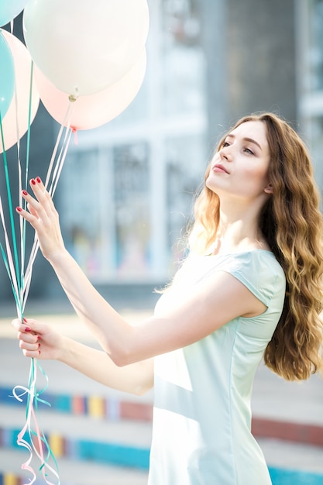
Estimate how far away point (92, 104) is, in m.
2.50
